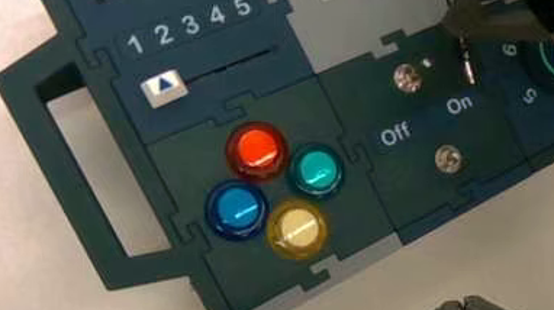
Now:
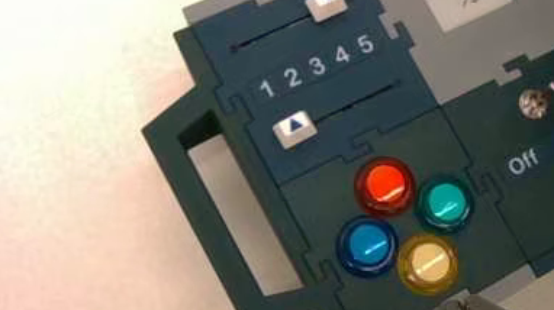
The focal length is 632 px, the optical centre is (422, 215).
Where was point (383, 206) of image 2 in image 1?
[255, 171]
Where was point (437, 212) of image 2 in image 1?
[308, 179]
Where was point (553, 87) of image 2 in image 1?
[426, 64]
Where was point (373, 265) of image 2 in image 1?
[242, 229]
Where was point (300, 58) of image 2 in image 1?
[173, 15]
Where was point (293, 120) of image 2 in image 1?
[163, 79]
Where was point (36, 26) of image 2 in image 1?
out of view
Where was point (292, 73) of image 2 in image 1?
[163, 30]
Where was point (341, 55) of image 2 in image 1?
[216, 16]
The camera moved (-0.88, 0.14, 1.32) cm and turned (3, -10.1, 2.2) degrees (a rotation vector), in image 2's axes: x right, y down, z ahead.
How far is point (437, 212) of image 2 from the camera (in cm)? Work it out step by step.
Same point in image 1: (308, 179)
Lens distortion: small
Without the rotation = (308, 179) rotated by (-3, 10.1, -2.2) degrees = (420, 215)
Parallax in x = 420 − 437 = -17 px
Pixels from centre = 420 − 422 = -2 px
Depth = (focal length × move right − pixels from centre × move ahead) ÷ parallax = (632 × (-0.88) − (-2) × 1.32) ÷ (-17) = (-556.16 − (-2.64)) ÷ (-17) = -553.52 ÷ (-17) = 32.6 cm
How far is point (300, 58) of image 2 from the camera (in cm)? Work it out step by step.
Same point in image 1: (173, 15)
Lens distortion: small
Without the rotation = (173, 15) rotated by (-3, 10.1, -2.2) degrees = (291, 67)
Parallax in x = 291 − 300 = -9 px, too small to triangulate
Depth ≈ 34.3 cm
